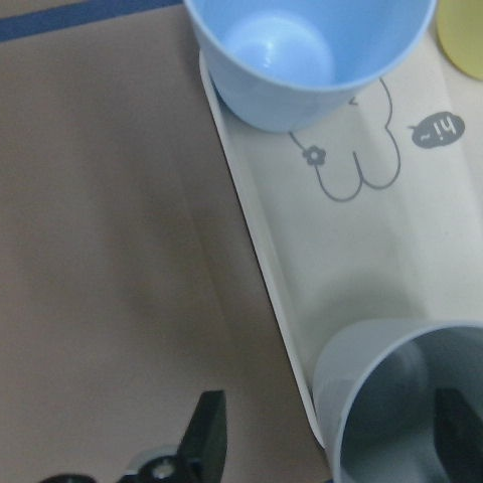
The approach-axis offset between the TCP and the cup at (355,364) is 0.8 centimetres.
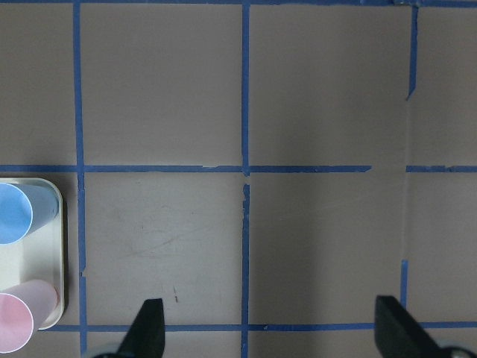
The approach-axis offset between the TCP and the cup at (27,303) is 24.7 centimetres.
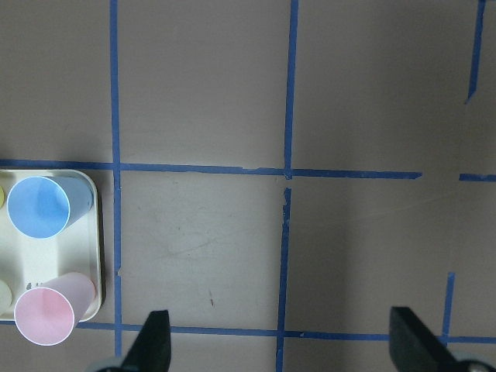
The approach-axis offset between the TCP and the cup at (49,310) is 29.8 centimetres.
